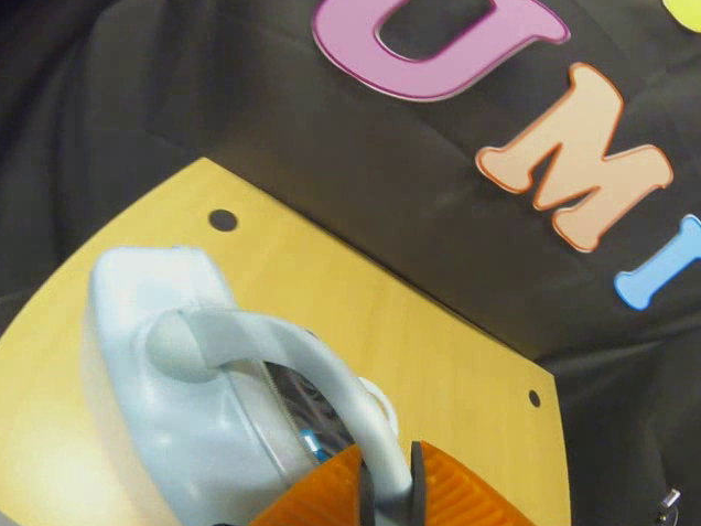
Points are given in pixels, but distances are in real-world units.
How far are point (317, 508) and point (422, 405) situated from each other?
0.51 meters

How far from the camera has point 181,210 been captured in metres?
0.55

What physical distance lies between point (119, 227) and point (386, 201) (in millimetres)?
442

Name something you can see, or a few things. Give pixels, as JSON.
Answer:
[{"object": "pale blue suitcase", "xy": [169, 419]}]

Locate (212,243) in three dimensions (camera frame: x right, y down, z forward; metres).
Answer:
(-0.222, -0.040, 0.536)

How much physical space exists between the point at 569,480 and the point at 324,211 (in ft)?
3.17

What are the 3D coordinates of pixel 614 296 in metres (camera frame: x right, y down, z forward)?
(0.535, 0.062, 0.571)

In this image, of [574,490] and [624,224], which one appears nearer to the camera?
[624,224]

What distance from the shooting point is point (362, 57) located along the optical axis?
0.42m

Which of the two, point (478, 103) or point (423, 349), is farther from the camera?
point (423, 349)

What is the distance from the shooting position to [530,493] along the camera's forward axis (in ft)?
1.64

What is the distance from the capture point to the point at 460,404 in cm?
58.3

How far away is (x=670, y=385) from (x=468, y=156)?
2.561 ft

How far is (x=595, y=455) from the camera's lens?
0.60m

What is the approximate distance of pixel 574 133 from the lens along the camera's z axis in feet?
1.30

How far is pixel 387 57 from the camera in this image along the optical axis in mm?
410

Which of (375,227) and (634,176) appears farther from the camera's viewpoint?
(375,227)

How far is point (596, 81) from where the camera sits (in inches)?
12.92
